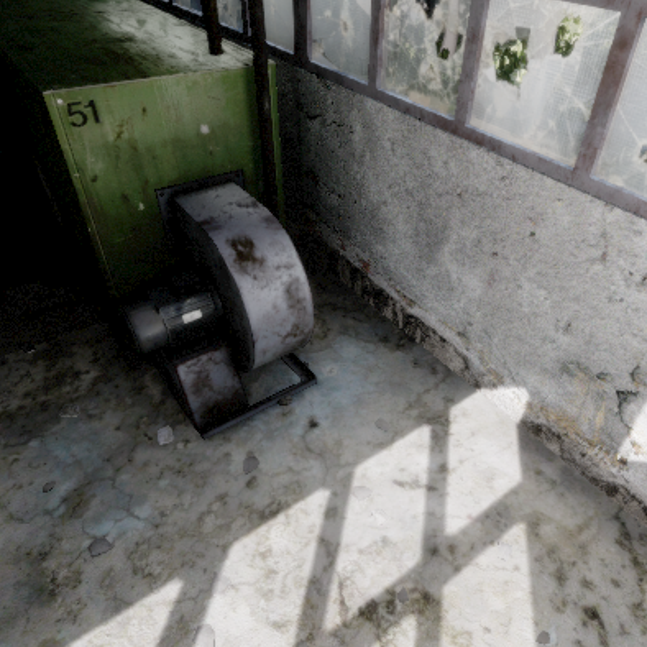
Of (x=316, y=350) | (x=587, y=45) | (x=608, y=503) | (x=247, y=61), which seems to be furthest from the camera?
(x=587, y=45)

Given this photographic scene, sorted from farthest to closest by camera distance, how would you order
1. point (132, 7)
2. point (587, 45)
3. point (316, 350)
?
point (587, 45) → point (132, 7) → point (316, 350)

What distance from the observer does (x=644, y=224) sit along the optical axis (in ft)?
11.6

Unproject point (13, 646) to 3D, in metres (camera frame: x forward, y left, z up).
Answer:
(3.99, 2.21, -2.33)

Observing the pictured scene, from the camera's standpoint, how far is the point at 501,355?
527 centimetres

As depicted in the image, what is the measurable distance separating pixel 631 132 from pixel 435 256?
10.5 meters

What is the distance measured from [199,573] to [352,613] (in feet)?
4.17

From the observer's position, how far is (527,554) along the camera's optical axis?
4.34 m

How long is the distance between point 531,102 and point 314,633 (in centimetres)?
1037

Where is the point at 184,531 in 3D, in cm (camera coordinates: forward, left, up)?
(463, 117, -179)

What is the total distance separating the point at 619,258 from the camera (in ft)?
12.5

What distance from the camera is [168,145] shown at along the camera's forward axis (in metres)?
5.01

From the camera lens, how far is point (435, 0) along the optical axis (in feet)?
66.0

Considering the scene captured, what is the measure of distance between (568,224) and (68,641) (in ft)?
16.2

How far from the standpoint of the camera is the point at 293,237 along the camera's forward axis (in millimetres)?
8320

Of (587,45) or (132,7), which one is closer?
(132,7)

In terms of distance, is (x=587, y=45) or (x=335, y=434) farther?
(x=587, y=45)

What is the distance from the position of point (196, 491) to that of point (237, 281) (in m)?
1.97

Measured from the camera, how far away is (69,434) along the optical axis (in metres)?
5.49

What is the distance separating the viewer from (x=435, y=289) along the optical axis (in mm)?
5797

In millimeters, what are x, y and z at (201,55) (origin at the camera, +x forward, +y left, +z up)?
(5262, 1163, 2599)

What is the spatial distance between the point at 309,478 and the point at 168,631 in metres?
1.64

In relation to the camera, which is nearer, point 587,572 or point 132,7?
point 587,572
